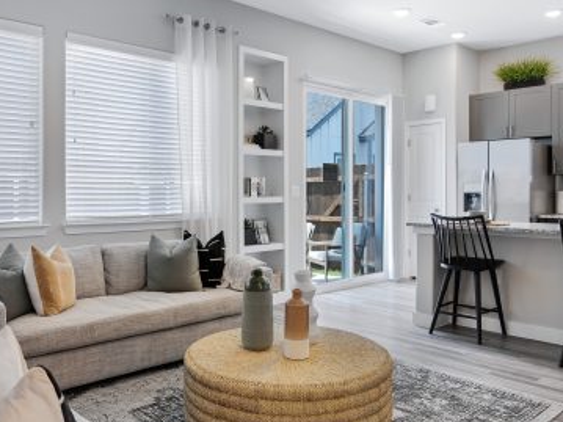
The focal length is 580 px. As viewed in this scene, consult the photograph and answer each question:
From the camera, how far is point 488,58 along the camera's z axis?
7.38 metres

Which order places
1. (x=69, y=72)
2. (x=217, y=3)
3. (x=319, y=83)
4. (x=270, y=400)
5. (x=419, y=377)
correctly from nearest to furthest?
(x=270, y=400), (x=419, y=377), (x=69, y=72), (x=217, y=3), (x=319, y=83)

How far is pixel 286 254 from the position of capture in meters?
5.95

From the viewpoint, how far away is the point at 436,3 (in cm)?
555

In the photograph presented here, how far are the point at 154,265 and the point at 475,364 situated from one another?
2.26 meters

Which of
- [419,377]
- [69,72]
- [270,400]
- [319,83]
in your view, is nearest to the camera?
[270,400]

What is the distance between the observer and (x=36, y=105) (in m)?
4.10

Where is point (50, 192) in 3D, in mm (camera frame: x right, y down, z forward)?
(-1700, -140, 4198)

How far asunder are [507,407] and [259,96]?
3691 mm

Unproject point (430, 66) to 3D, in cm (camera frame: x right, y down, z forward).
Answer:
(184, -180, 724)

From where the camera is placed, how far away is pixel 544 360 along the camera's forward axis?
3.97m

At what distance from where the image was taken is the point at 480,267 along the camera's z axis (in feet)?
14.0

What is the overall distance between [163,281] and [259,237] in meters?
1.93

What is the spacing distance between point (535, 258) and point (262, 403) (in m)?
2.87

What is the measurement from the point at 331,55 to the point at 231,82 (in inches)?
66.4

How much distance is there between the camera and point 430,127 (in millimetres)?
7255

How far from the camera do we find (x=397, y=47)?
23.7 feet

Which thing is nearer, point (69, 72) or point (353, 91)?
point (69, 72)

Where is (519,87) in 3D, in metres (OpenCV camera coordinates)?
(2.75, -1.44, 6.80)

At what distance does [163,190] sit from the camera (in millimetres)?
4890

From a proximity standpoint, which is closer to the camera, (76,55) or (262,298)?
(262,298)

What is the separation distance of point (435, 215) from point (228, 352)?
8.01 ft

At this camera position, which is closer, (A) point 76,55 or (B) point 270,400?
(B) point 270,400
